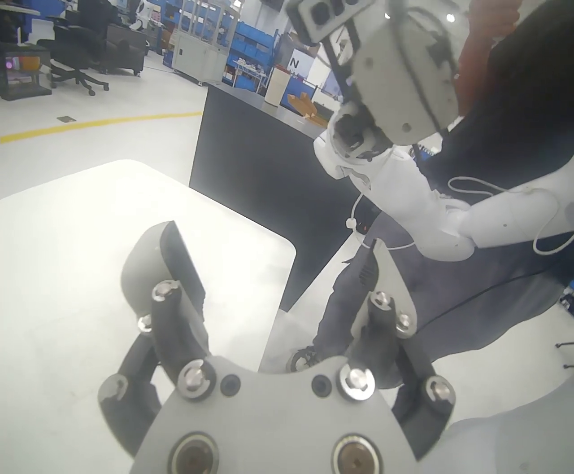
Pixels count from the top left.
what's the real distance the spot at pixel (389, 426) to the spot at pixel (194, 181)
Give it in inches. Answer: 39.5 in
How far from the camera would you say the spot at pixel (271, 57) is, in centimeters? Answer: 477.1 cm
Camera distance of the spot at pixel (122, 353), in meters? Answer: 0.295 m
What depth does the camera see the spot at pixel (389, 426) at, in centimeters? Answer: 5.1 cm
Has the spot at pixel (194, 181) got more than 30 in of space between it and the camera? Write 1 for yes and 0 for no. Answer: 1
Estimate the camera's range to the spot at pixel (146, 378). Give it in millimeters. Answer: 71 mm
